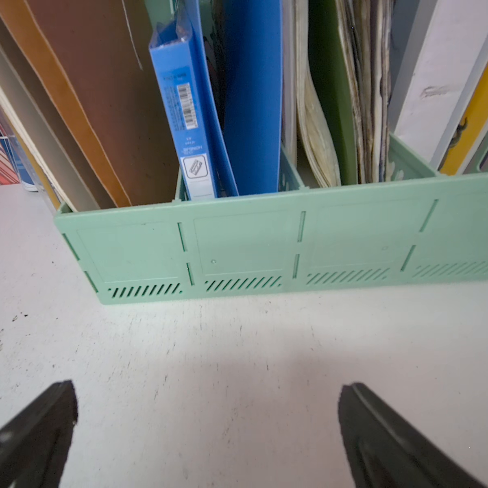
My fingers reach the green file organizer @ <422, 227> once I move 13.7 cm right, 1.5 cm up and 10.6 cm forward.
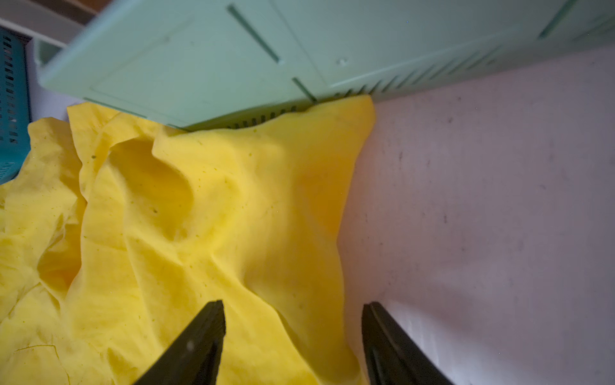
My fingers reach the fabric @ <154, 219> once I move 9.3 cm left, 1.2 cm up and 5.2 cm forward.
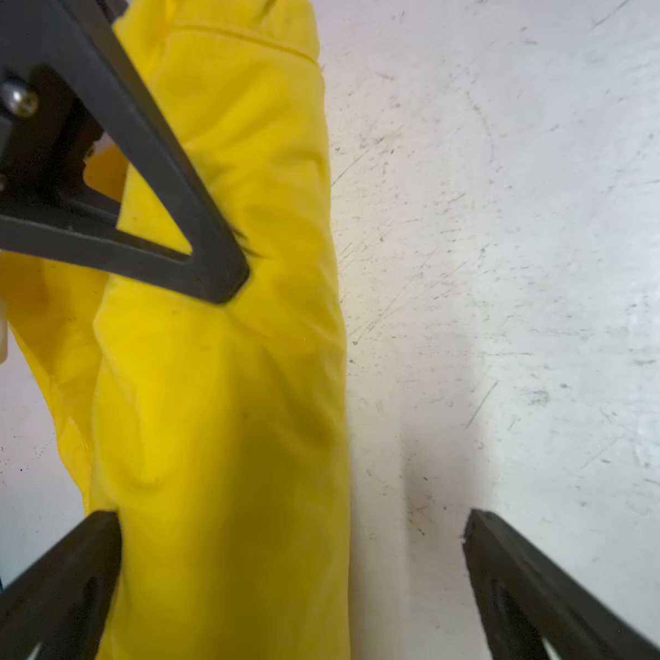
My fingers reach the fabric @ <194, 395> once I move 2.5 cm left, 2.8 cm up and 1.7 cm forward.
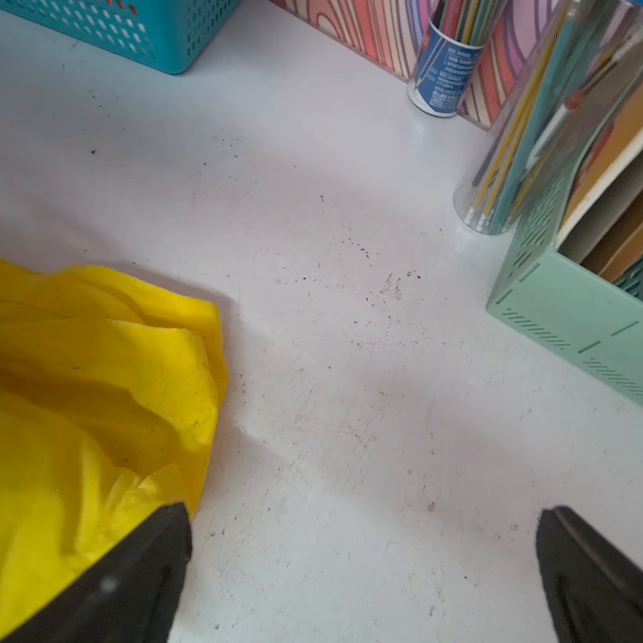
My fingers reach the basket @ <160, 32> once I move 19.7 cm left, 16.1 cm up and 33.6 cm forward.
